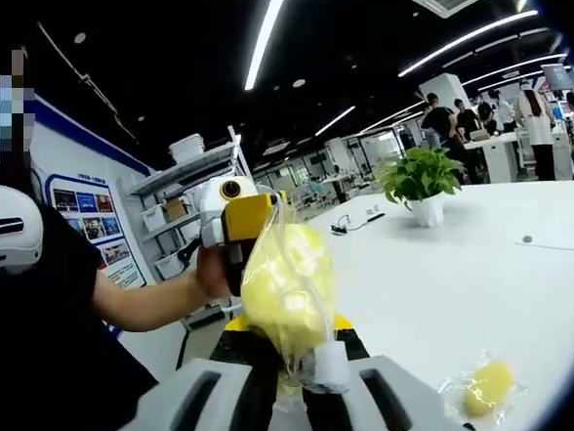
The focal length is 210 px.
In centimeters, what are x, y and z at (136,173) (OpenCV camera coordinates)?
(-230.5, -65.2, 248.5)

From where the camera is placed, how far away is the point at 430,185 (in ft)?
2.062

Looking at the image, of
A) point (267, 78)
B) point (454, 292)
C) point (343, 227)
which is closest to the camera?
point (454, 292)

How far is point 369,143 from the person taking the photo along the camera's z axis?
5.727 meters

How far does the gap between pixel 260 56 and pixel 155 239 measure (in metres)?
2.624

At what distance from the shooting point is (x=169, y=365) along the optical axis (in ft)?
4.233

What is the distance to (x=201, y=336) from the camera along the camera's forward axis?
1.873 meters

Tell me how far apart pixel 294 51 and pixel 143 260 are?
10.827 ft

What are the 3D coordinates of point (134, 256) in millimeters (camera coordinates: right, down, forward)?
(-1621, 426, 1711)

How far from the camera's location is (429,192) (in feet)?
2.116

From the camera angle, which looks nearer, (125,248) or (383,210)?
(383,210)

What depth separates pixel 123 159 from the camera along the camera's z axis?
7.070 ft

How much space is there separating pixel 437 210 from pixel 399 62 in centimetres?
411.4

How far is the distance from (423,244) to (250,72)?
8.164 feet

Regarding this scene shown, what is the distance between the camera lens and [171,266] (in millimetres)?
2011

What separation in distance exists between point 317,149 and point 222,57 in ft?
15.121

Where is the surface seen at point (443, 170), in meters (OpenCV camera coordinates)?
(0.586, -0.172, 0.595)

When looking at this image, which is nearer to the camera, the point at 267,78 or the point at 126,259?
the point at 126,259

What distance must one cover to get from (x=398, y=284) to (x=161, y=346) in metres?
2.030

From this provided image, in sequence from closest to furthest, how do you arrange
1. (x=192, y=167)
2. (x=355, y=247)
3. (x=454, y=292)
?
(x=454, y=292)
(x=355, y=247)
(x=192, y=167)

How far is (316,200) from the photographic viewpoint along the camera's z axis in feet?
19.700

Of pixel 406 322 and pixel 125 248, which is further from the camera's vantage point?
pixel 125 248

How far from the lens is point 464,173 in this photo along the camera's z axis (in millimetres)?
2236
